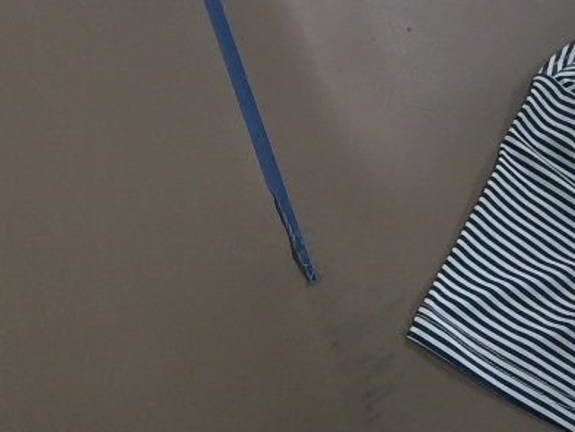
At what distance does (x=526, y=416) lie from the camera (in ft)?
1.284

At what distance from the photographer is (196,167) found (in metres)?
0.398

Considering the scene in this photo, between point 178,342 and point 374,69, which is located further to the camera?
point 374,69

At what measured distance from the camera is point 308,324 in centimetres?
38.4

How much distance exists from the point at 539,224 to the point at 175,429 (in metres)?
0.248

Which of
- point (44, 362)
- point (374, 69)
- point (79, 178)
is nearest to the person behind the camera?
point (44, 362)

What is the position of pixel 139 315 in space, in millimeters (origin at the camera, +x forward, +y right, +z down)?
(372, -80, 54)

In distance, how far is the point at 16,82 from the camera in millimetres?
395

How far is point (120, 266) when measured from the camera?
1.237ft

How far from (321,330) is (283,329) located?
22 mm

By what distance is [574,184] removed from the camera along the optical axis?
431mm

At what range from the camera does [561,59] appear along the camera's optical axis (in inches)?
17.95

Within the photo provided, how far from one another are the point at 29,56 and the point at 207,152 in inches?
4.71

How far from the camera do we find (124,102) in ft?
1.318

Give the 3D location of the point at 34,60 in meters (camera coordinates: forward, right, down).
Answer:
(0.400, -0.149, -0.092)

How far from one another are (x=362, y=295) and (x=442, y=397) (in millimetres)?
72

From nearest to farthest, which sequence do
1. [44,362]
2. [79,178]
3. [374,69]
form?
[44,362], [79,178], [374,69]

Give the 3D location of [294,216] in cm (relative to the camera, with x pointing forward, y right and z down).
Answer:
(39.9, 0.4, 0.0)

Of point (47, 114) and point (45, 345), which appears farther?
point (47, 114)

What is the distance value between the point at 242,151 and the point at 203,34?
0.081m

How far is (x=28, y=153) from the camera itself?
1.266 feet

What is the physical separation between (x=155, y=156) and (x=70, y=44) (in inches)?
3.44

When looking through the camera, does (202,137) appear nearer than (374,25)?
Yes
